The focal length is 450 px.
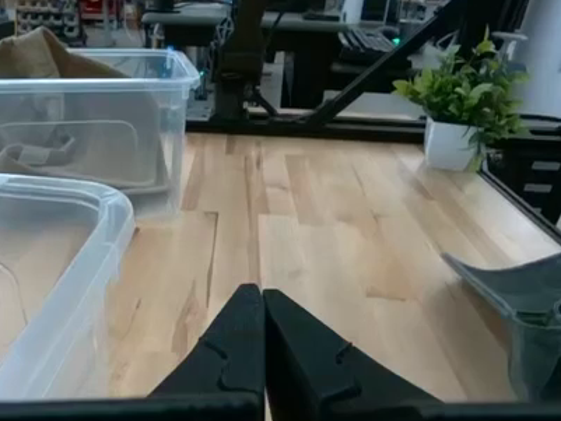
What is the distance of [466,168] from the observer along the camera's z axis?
68.8cm

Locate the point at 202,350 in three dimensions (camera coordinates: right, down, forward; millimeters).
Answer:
(-13, 22, 71)

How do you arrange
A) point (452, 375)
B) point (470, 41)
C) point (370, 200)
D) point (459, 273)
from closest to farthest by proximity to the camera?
point (452, 375) < point (459, 273) < point (370, 200) < point (470, 41)

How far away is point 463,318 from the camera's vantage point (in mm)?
395

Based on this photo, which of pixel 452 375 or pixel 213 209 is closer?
pixel 452 375

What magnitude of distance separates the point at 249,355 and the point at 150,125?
1.287 ft

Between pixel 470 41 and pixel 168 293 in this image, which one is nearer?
pixel 168 293

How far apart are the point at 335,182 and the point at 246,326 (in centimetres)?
55.5

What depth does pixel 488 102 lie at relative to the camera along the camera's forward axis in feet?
2.138

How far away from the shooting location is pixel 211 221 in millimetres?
493

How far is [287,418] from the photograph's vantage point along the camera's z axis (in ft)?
0.257

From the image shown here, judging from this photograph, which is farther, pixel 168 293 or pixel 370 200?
pixel 370 200

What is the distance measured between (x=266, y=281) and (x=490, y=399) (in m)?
0.190

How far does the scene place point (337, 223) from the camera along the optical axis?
0.523m

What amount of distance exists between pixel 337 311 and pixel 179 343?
0.441 feet

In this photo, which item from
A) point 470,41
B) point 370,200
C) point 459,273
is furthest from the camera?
point 470,41

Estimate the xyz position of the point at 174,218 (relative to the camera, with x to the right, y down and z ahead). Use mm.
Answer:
(-118, 9, 491)

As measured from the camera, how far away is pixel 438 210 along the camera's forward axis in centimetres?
57.6

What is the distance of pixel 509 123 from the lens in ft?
2.178

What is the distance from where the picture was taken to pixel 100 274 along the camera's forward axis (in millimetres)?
165

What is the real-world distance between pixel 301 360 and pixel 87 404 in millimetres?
42

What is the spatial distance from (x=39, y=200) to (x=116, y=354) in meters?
0.144

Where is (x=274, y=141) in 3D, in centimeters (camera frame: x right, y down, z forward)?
(-1.2, -11.1, 75.0)
